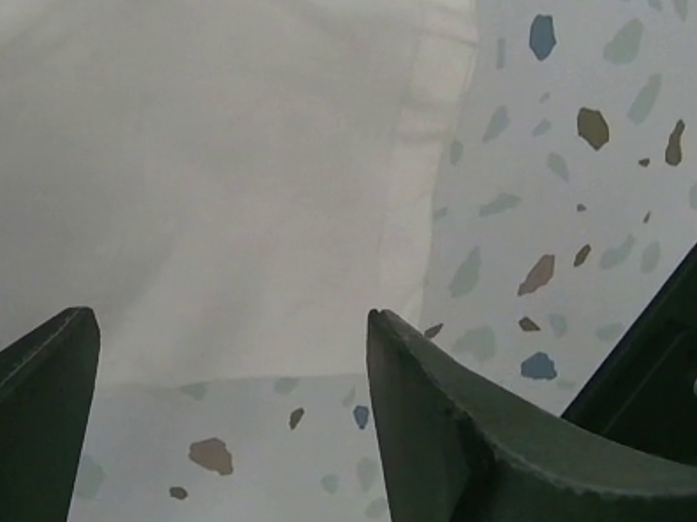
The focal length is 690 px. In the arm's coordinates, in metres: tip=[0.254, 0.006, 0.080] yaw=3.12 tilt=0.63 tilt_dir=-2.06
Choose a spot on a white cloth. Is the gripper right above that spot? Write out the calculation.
White cloth: pixel (125, 58)
Spot straight below the gripper: (165, 226)
Error right in the picture ≈ -0.010 m
Error up in the picture ≈ 0.051 m
Picture right, in the arm's axes = (cos(yaw), sin(yaw)) = (cos(3.12), sin(3.12)) = (-1.000, 0.022)
Picture up, in the arm's axes = (-sin(yaw), cos(yaw)) = (-0.022, -1.000)
Move = error right × picture right + error up × picture up = -0.010 × (-1.000, 0.022) + 0.051 × (-0.022, -1.000) = (0.009, -0.051) m
Target = tip + move = (0.254, 0.006) + (0.009, -0.051) = (0.263, -0.045) m
Length of the move = √(0.009² + (-0.051)²) = 0.052 m
Lined up (within 0.02 m)? 0.052 ≥ 0.02, so no
